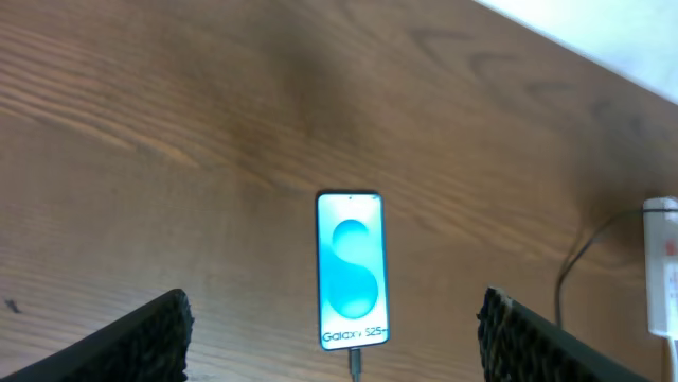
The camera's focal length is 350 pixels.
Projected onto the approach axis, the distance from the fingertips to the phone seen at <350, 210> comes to 252 millimeters.
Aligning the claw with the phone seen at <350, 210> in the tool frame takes 9 millimeters right and 109 millimeters down.
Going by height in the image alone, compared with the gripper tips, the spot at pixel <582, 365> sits lower.
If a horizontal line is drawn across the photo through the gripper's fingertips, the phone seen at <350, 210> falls above it.
